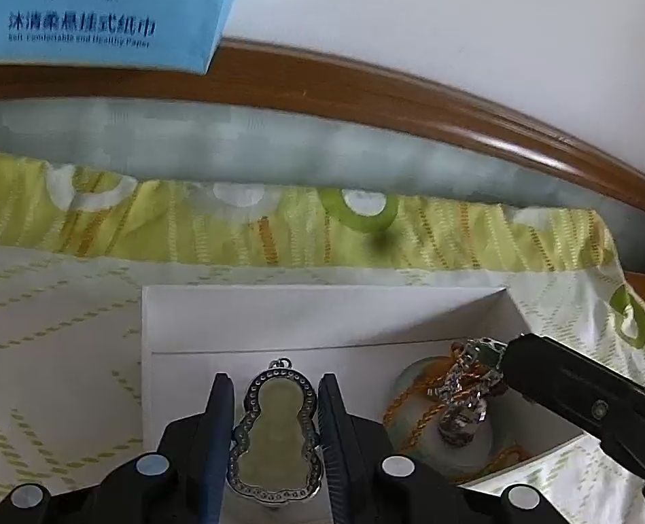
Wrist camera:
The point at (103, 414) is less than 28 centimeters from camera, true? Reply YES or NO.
YES

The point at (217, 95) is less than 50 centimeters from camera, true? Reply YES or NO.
YES

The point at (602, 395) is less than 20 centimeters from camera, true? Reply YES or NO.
YES

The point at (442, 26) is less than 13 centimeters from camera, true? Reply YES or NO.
NO

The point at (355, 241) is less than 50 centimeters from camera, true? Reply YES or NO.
YES

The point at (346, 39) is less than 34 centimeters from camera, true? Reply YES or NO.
YES

